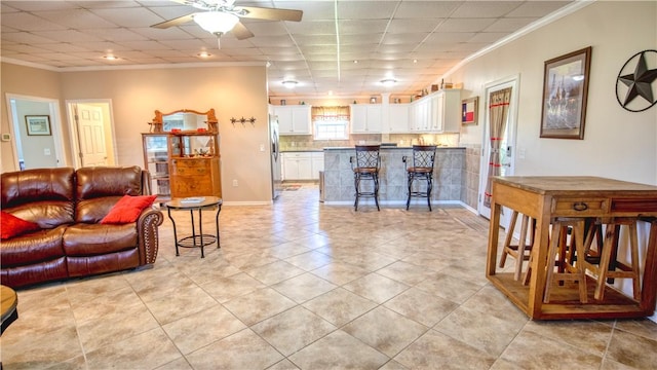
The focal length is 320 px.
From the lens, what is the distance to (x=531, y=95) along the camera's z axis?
12.2 ft

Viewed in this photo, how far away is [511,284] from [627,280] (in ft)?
2.70

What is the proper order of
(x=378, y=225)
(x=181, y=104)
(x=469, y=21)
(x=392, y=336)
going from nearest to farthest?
(x=392, y=336)
(x=469, y=21)
(x=378, y=225)
(x=181, y=104)

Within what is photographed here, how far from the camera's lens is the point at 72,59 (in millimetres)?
5242

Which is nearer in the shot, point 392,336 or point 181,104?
point 392,336

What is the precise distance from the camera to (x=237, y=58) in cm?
539

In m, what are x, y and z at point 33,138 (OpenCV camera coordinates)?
(-5.63, -0.89, 6.07)

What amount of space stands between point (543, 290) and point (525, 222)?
0.50 meters

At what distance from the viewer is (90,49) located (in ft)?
15.4

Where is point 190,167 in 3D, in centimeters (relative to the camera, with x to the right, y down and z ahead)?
(-249, -32, 573)

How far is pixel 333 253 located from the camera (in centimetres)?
358

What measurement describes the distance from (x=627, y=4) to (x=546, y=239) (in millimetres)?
2015

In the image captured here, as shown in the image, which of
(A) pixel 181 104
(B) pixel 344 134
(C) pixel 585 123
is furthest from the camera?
(B) pixel 344 134

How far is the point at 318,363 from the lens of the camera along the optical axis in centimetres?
184

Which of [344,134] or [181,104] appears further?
[344,134]

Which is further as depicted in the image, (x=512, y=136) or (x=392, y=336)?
(x=512, y=136)

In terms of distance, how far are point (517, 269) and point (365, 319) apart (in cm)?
138

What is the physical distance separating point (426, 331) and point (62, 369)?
2197 millimetres

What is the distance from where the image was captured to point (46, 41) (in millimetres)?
4262

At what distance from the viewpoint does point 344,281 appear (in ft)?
9.47

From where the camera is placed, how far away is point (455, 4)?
315cm

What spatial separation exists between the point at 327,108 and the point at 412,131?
2625 mm

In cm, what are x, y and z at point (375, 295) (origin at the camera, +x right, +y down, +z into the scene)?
(38, 91, 262)
